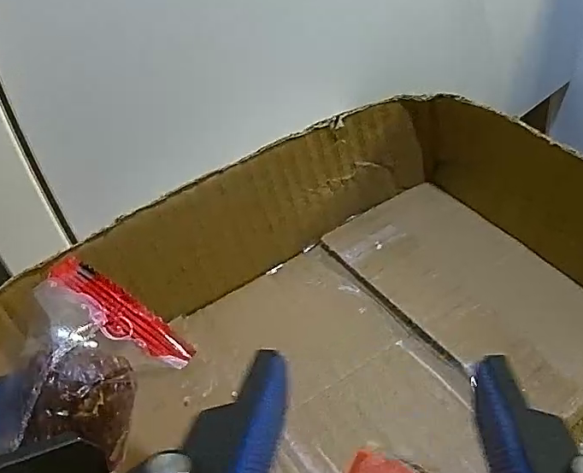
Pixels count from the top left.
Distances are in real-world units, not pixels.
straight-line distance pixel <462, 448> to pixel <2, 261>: 10 inches
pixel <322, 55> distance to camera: 14 inches
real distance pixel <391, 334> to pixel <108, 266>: 5 inches
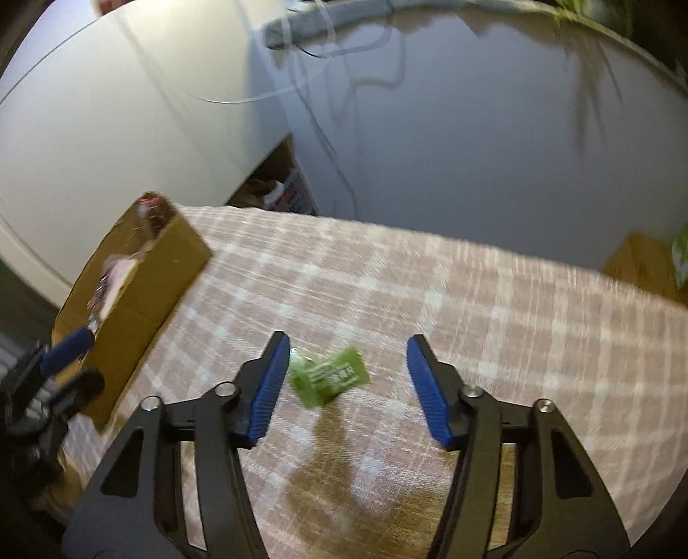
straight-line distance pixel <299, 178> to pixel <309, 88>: 12 inches
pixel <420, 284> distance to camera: 7 inches
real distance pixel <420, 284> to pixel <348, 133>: 22 inches
